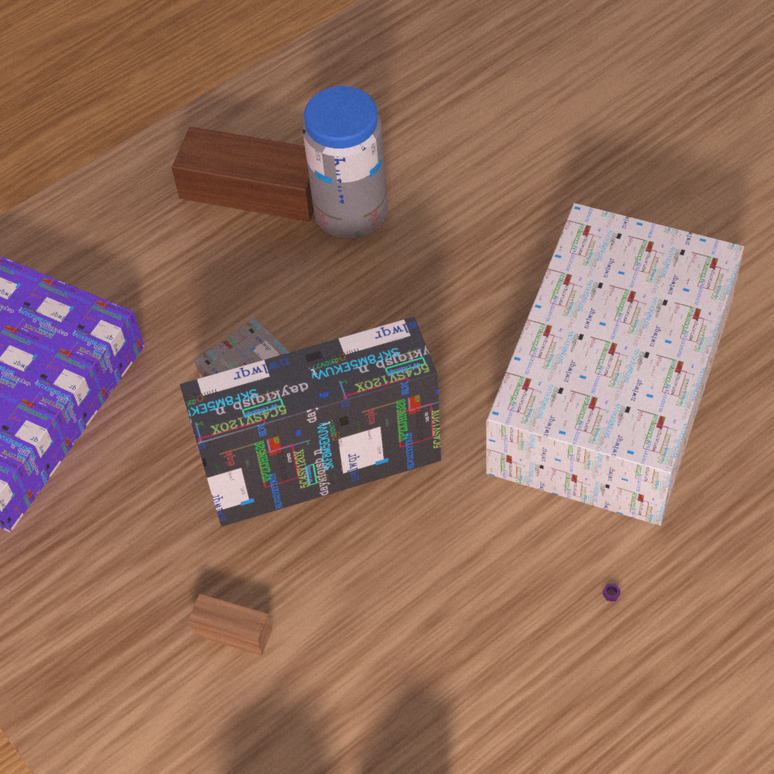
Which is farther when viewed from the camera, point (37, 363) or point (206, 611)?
point (37, 363)

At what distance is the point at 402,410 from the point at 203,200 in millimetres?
386

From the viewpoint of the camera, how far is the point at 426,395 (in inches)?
51.86

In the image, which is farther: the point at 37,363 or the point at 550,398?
the point at 37,363

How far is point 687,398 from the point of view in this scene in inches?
52.35

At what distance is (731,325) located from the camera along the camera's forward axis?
147.8cm

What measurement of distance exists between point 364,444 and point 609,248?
0.943ft

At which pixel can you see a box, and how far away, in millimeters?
(316, 420), 1297 millimeters

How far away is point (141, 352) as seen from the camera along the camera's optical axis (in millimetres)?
1495

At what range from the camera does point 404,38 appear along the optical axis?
1.703 metres

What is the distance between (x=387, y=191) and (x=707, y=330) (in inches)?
15.04

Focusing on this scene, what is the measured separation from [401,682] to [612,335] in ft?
1.135

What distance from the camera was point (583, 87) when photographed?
1.651m

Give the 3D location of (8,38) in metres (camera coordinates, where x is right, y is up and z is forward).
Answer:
(-0.652, 0.600, 2.736)

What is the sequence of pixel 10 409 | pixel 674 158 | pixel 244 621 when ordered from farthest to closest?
1. pixel 674 158
2. pixel 10 409
3. pixel 244 621

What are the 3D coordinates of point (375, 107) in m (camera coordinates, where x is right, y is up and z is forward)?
(-0.011, 0.255, 1.453)

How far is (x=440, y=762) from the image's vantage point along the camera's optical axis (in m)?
1.262

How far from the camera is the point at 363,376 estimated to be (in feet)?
4.256
